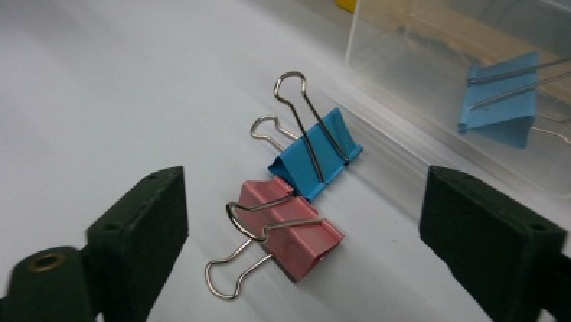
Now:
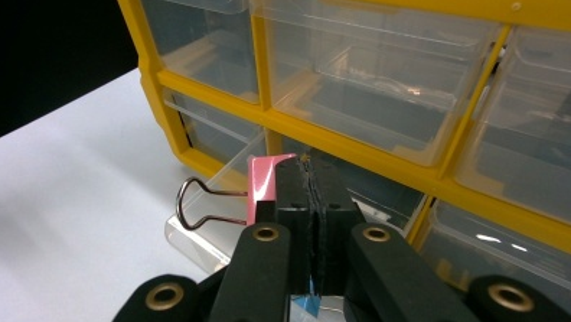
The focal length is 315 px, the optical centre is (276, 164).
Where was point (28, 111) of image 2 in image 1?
out of view
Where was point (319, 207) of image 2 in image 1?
on the gripper
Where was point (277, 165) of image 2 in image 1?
out of view
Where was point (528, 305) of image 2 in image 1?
on the gripper
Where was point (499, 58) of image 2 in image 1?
out of view
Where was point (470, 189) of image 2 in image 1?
out of view
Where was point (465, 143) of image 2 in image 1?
out of view
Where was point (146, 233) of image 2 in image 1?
[228, 32]
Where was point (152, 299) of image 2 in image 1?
on the gripper
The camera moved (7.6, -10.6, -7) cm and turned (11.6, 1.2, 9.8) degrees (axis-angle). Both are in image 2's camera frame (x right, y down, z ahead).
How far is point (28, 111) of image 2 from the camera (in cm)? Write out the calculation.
In image 1: out of view, so can't triangulate
Estimated depth ~ 46.8 cm
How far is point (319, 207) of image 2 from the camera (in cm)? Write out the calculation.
In image 1: it moves with the camera, so can't triangulate
Estimated depth ~ 8.2 cm
